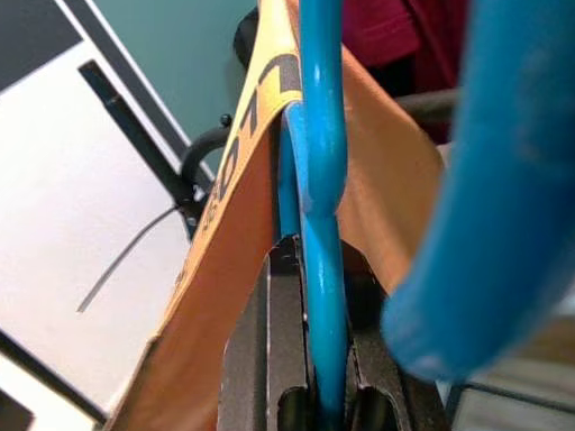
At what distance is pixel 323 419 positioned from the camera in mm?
69

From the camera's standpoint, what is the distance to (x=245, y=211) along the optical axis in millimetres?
121

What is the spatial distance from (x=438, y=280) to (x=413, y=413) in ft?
0.064

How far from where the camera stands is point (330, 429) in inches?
2.71

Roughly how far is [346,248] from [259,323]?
23 mm

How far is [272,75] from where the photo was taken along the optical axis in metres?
0.117

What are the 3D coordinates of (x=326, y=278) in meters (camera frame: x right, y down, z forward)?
(0.006, 0.010, 0.071)

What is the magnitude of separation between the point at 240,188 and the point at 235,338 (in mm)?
50

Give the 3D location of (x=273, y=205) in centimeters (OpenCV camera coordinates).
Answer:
(-0.4, -0.3, 12.0)

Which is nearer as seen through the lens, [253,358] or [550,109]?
[550,109]

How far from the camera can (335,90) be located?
2.61 inches

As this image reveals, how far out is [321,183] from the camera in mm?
67

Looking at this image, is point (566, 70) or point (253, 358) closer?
point (566, 70)

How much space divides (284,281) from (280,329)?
1.0 cm

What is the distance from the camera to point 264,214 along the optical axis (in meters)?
0.122

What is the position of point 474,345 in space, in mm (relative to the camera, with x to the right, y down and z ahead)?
(25, 17, 64)

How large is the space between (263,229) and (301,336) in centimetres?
5.5

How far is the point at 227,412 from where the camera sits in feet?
0.220

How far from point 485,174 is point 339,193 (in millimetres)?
21

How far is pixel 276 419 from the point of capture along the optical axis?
2.48 inches
